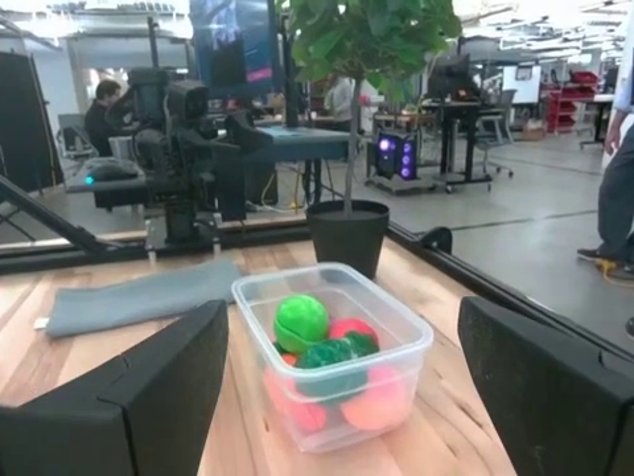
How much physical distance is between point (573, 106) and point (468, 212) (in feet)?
8.873

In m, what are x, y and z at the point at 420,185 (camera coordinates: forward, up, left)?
(4.929, 0.593, -1.175)

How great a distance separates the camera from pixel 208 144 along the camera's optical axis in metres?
0.541

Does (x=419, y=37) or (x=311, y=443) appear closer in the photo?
(x=311, y=443)

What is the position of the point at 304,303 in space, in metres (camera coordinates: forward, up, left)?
(0.373, -0.057, 0.011)

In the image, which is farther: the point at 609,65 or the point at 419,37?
the point at 609,65

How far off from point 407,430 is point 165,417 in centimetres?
31.2

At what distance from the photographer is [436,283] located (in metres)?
0.604

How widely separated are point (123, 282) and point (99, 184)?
21.17 inches

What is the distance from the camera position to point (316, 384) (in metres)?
0.282

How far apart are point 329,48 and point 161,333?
451 millimetres

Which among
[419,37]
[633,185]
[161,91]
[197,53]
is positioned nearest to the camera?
[419,37]

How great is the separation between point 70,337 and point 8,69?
469.3cm

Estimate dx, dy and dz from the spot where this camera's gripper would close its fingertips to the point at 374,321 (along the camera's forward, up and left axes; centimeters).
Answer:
(27.9, -5.6, -4.4)

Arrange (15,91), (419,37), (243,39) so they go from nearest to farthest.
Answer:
(419,37)
(243,39)
(15,91)

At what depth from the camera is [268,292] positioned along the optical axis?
16.46 inches

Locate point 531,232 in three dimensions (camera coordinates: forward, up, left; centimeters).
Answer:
(361.7, 4.9, -178.5)

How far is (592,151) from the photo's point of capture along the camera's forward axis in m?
6.077

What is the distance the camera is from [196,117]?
1.934 feet

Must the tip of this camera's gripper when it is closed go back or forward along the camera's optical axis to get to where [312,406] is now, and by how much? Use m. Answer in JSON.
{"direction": "forward", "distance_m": 0.183}

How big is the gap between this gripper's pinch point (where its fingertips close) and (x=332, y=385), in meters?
0.193

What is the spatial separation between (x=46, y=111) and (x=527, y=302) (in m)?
4.946

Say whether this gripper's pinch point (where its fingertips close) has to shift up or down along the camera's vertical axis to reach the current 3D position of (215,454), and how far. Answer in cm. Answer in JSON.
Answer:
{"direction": "down", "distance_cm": 14.3}

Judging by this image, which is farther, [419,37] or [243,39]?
[243,39]

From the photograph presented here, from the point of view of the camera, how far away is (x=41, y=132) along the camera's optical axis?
4349mm

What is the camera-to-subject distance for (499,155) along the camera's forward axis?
6.115m

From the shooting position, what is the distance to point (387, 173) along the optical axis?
201.22 inches
